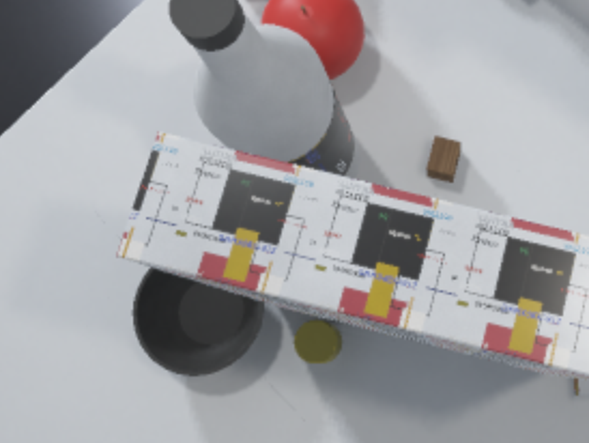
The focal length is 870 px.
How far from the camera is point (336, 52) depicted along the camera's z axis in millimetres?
635

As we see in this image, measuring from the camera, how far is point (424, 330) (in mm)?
335

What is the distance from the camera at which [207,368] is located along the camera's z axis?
642 millimetres

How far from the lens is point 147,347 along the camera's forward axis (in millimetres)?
646

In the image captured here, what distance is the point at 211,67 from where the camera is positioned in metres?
0.435

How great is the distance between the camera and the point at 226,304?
0.675 metres

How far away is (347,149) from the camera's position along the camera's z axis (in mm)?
607

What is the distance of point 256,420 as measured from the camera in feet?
2.170

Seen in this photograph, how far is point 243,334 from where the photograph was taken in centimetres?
66.1
